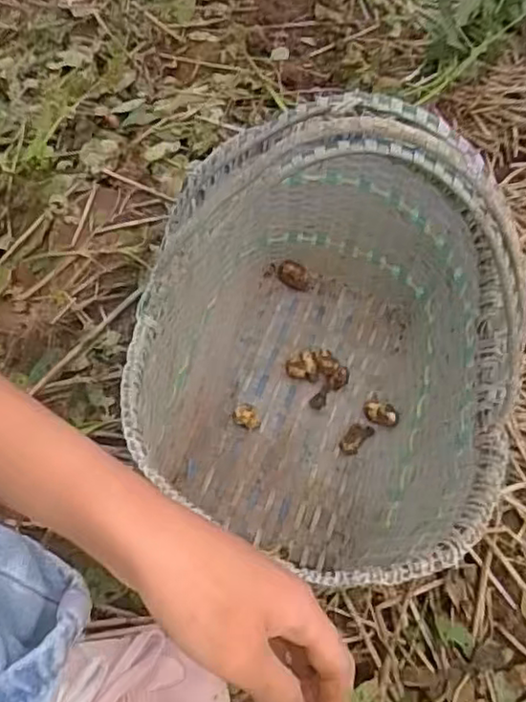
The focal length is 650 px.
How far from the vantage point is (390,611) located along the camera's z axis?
0.54 metres

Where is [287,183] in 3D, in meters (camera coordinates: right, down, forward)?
(0.021, -0.147, 0.563)

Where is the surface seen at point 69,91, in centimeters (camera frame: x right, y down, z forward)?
(-25.1, -33.7, 83.5)

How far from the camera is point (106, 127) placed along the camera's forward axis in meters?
0.80

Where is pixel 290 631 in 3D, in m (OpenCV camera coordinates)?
(0.011, 0.115, 0.267)

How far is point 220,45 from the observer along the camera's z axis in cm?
84.2

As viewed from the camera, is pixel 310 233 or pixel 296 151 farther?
pixel 310 233

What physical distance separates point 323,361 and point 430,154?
11.06 inches

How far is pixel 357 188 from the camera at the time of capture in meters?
0.56

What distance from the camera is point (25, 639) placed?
27.8cm

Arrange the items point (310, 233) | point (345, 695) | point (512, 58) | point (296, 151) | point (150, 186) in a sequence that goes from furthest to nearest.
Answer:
point (512, 58) → point (150, 186) → point (310, 233) → point (296, 151) → point (345, 695)

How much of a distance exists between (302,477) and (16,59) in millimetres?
749

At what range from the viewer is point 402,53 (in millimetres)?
853

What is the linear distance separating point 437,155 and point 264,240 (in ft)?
1.02

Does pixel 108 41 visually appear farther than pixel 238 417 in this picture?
Yes

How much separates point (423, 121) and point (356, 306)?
0.32m

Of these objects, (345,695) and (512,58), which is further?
(512,58)

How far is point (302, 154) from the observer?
33.5cm

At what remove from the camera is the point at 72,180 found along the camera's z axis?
0.75 meters

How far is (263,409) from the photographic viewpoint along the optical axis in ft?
1.88

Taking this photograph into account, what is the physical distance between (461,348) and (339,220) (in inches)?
6.64

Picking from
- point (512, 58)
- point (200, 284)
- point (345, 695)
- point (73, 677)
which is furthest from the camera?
point (512, 58)

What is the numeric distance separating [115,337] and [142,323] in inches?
7.37
